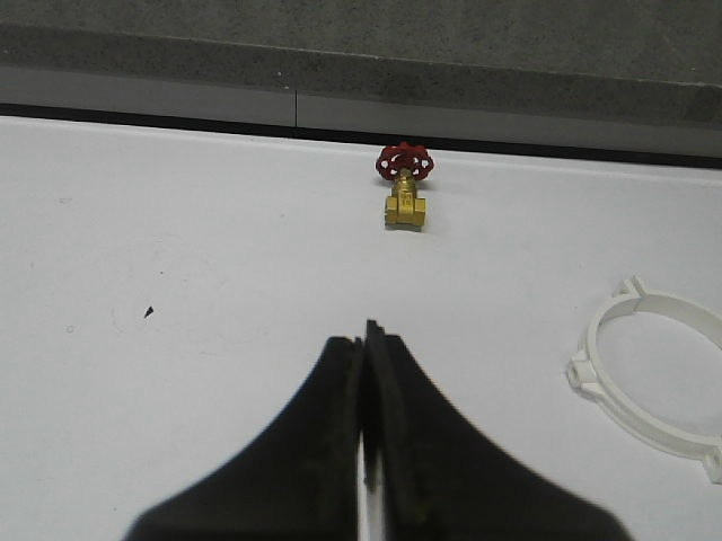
In this picture, how far from the camera is the spot at <178, 142>?
A) 993 millimetres
B) 163 millimetres
C) 544 millimetres
D) 298 millimetres
Answer: C
What is the depth value of the spot at <190, 266>?
A) 432 millimetres
B) 279 millimetres
Answer: A
Taking the spot at <299, 400> as the reference, how far behind it is the spot at <651, 319> in depth?
A) 527 millimetres
B) 339 millimetres
C) 818 millimetres
D) 219 millimetres
Answer: B
What's the depth of the spot at <548, 313> in this frame?
A) 869 millimetres
B) 1770 millimetres
C) 427 millimetres
D) 209 millimetres
Answer: C
what depth is the spot at <697, 265> at
A) 2271 millimetres
B) 477 millimetres
C) 1041 millimetres
Answer: B
Any idea how far the spot at <190, 266> is from the spot at <548, 313>?
A) 280 millimetres
B) 187 millimetres
C) 84 millimetres
D) 125 millimetres
Answer: A
Tell me how far into the scene the spot at <448, 218> sits, measured from the camera.
A) 496 millimetres
B) 250 millimetres
Answer: A
